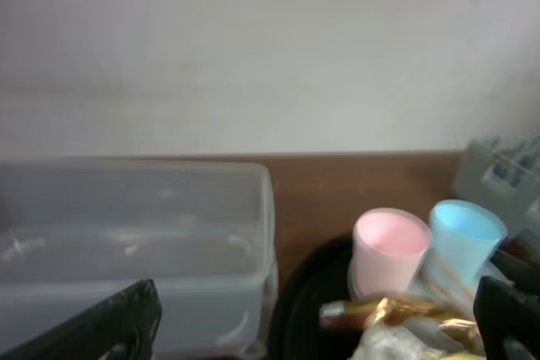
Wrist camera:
forward reach from the jaw tips to the pink cup at <391, 233> (m)	0.236
lateral correction for the pink cup at <391, 233>	right
